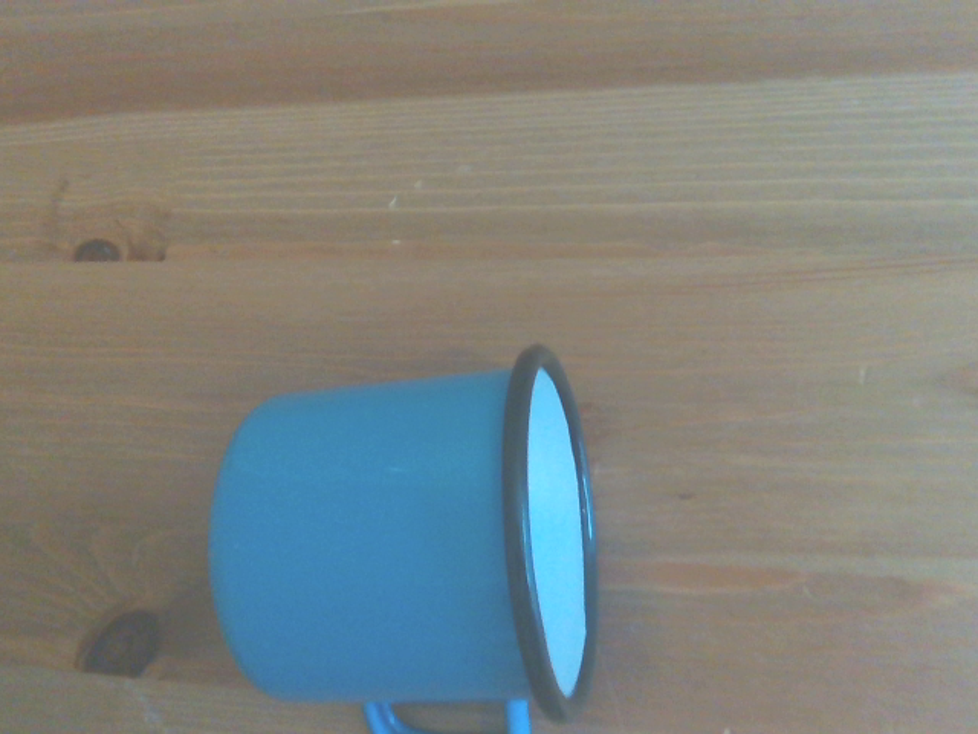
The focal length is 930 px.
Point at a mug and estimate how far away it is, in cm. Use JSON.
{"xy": [382, 543], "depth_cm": 20.6}
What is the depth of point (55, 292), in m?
0.331
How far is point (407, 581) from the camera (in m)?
0.204
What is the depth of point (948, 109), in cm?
28.5
